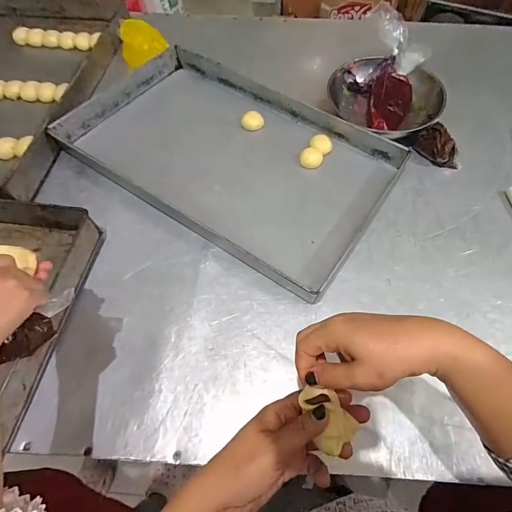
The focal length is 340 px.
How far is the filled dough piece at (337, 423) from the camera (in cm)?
30.5
